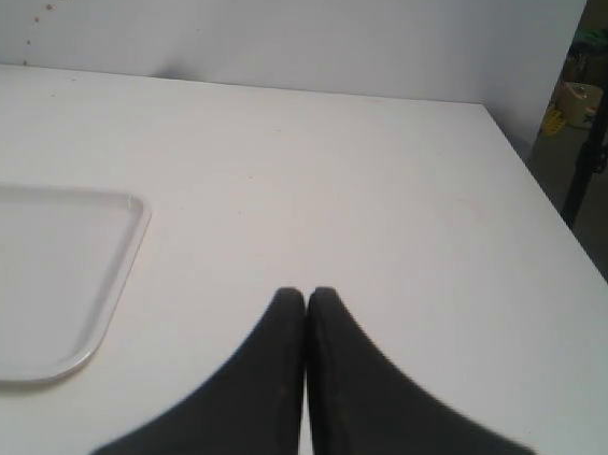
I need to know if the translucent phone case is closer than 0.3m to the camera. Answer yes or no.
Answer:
I can't find the translucent phone case in this picture.
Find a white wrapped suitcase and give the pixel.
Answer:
I don't see a white wrapped suitcase.
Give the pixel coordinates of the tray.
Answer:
(29, 281)
